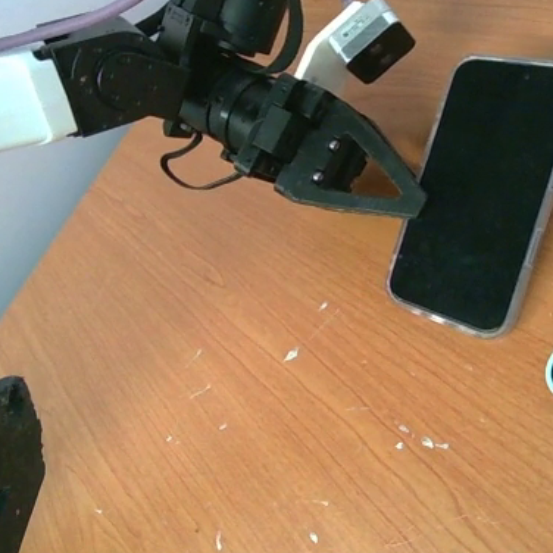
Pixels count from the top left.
Does the phone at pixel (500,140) have a width below 4cm? Return JSON.
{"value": false}
Is it left or right that the phone needs to move in order to be horizontally centred in the image? Return JSON.
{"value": "left"}
